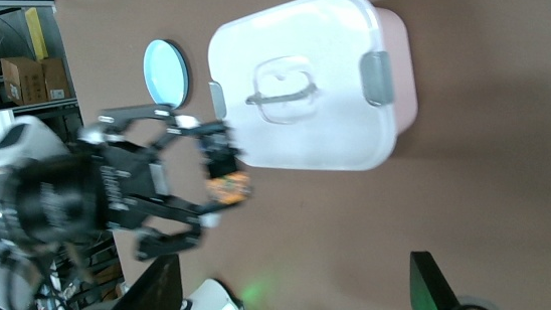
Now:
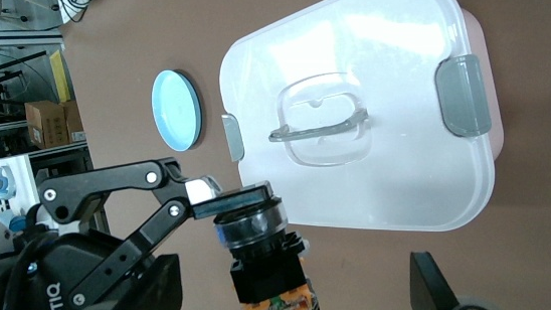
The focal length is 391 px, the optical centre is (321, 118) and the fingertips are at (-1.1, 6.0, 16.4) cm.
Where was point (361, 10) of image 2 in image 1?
[314, 13]
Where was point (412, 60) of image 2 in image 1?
[346, 52]
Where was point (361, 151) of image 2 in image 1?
[311, 113]
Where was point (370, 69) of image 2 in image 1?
[319, 56]
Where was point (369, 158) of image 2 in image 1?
[316, 119]
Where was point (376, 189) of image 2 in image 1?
[319, 141]
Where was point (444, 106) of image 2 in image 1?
[364, 84]
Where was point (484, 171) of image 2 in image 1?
[388, 129]
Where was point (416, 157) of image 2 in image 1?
[346, 118]
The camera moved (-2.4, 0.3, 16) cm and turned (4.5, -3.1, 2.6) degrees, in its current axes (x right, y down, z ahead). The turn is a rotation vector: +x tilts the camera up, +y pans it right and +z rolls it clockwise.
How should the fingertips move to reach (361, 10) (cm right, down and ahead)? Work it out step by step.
Match in image 1: (314, 13)
Lens distortion: small
With the camera's turn undone = (314, 13) rotated by (-4.5, 3.1, -2.6) degrees = (331, 45)
Parallax in y = 45 - 10 = 35 px
Pixels from centre = 45 - 118 = -73 px
Depth = (focal length · move down - pixels from centre · move ahead) / parallax = (391 · 0.3 - (-73) · 16) / 35 = (117.3 - (-1168)) / 35 = 1285.3 / 35 = 36.7 cm
Right of the camera = (x - centre x) · depth / focal length = (361 - 321) · 36.7 / 391 = 3.8 cm
Down from the camera = (y - centre y) · depth / focal length = (10 - 118) · 36.7 / 391 = -10.1 cm
Offset = (right, down, depth) - fingertips = (3.8, -10.1, 36.7) - (-1.1, 6.0, 16.4) = (4.9, -16.1, 20.3) cm
Would the fingertips close on that exact spot? no
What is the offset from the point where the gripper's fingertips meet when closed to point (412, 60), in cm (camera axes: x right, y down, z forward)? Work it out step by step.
Match in image 1: (346, 52)
Lens distortion: small
With the camera's turn undone = (346, 52) rotated by (-4.5, 3.1, -2.6) degrees = (365, 81)
Parallax in x = 365 - 412 = -47 px
Pixels from centre = 365 - 321 = 44 px
Depth = (focal length · move right - pixels from centre · move ahead) / parallax = (391 · (-2.4) - 44 · 16) / (-47) = (-938.4 - 704) / (-47) = -1642.4 / (-47) = 34.9 cm
Right of the camera = (x - centre x) · depth / focal length = (412 - 321) · 34.9 / 391 = 8.1 cm
Down from the camera = (y - centre y) · depth / focal length = (60 - 118) · 34.9 / 391 = -5.2 cm
Offset = (right, down, depth) - fingertips = (8.1, -5.2, 34.9) - (-1.1, 6.0, 16.4) = (9.2, -11.2, 18.5) cm
Would the fingertips close on that exact spot? no
